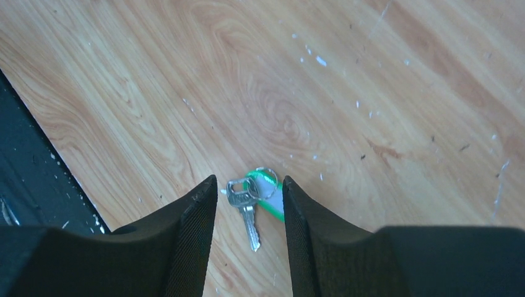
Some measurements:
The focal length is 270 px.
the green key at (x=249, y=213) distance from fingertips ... 0.049 meters.
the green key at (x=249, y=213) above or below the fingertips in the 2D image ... Below.
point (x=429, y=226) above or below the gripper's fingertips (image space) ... Below.
